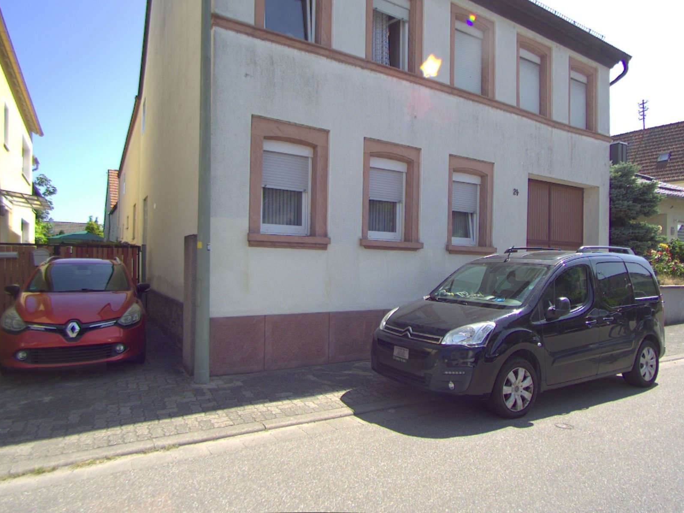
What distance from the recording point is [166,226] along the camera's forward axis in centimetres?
812

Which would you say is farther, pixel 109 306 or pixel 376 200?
pixel 376 200

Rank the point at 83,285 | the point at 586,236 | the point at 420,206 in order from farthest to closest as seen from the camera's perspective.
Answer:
the point at 586,236, the point at 420,206, the point at 83,285

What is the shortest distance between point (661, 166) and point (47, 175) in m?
39.0

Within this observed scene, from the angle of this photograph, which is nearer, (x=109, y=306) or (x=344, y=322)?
(x=109, y=306)

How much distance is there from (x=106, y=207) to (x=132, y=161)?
96.8 ft

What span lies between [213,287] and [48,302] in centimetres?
204

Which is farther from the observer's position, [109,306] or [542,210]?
[542,210]

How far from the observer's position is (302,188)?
6.58 metres

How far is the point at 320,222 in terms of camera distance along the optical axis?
21.2ft

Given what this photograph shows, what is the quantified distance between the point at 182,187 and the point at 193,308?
99.7 inches

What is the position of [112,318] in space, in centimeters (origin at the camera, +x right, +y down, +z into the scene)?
(-297, 77, 526)

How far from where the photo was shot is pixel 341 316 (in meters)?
6.61

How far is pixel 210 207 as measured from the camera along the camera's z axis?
550 centimetres

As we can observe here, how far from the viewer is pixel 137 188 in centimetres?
1265

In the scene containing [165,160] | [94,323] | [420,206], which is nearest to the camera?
[94,323]

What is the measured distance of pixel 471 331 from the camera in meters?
4.44

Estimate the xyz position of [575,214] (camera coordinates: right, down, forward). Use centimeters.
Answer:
(578, -100, 1081)

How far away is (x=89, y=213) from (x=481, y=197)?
49157 mm

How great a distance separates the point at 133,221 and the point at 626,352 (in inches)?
540

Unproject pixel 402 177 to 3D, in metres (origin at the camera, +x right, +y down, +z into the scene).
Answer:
(1.06, -1.35, 7.57)

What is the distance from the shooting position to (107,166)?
39763 mm

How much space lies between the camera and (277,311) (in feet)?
19.8
